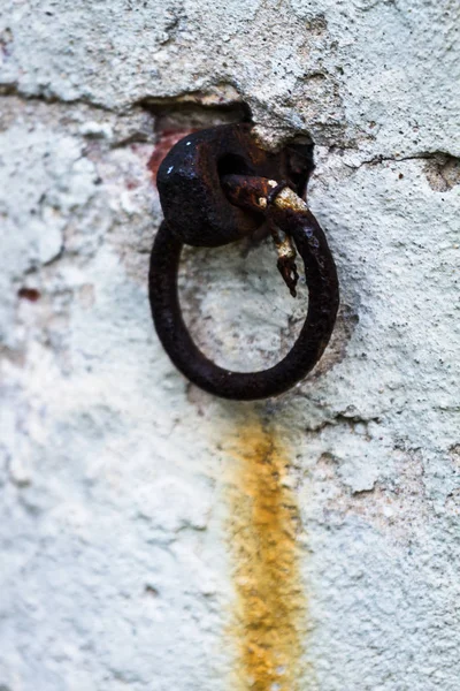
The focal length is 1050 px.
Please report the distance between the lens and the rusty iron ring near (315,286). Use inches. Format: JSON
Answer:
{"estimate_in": 20.6}
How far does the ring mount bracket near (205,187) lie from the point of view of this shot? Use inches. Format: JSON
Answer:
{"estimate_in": 20.4}
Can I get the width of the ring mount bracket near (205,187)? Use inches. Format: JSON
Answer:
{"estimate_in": 2.3}
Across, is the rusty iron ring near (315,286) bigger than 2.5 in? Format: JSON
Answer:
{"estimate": true}
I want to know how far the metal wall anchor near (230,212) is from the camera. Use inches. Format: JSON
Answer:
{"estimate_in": 21.0}
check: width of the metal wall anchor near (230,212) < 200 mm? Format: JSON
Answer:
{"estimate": true}
